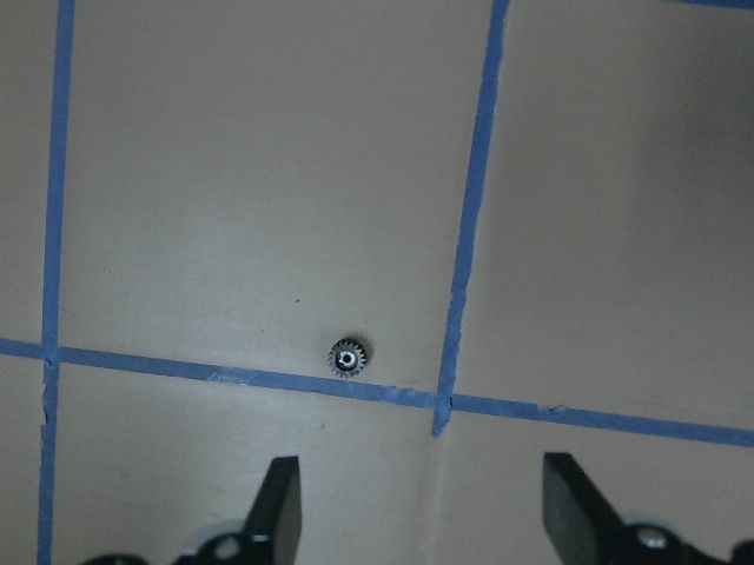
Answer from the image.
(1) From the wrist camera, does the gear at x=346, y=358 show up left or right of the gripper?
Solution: left
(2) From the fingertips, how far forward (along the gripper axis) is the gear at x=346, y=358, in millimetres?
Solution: 163
